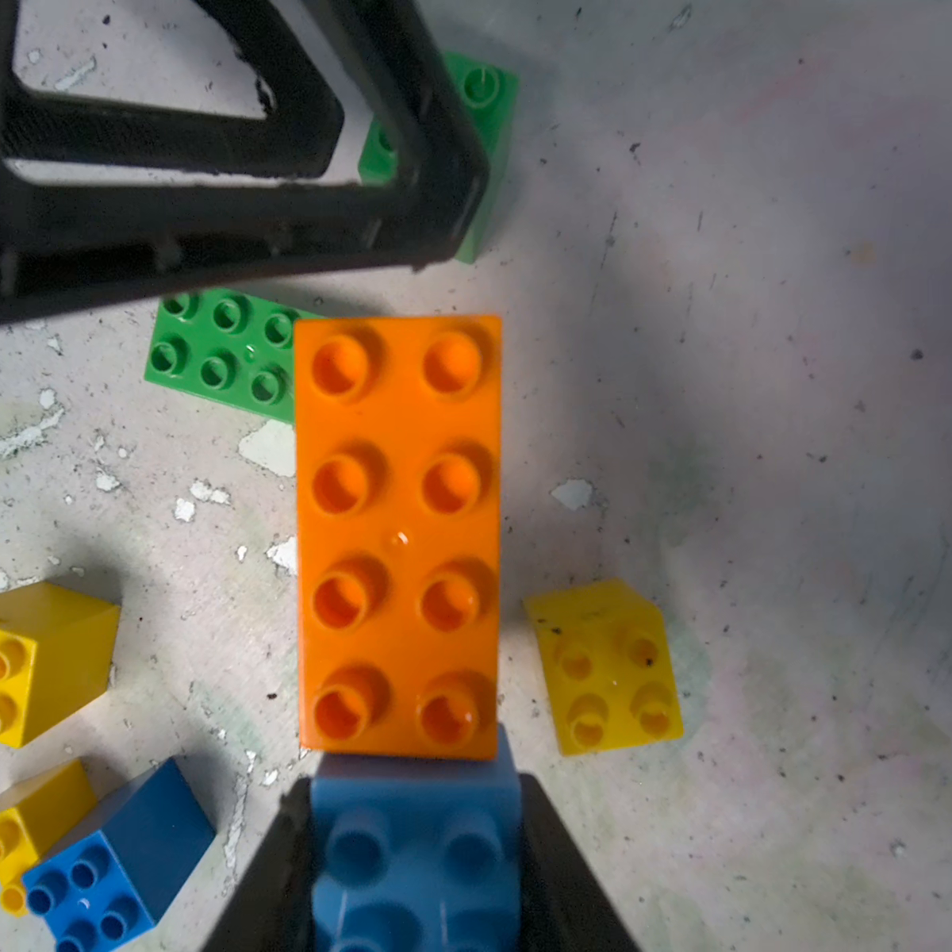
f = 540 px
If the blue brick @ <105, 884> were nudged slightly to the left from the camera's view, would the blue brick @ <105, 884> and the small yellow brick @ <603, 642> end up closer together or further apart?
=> further apart
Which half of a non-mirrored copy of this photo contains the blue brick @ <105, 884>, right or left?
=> left
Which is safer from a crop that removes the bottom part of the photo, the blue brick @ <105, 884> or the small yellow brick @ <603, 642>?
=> the small yellow brick
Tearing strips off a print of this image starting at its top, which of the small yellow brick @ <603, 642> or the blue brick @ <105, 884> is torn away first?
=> the small yellow brick
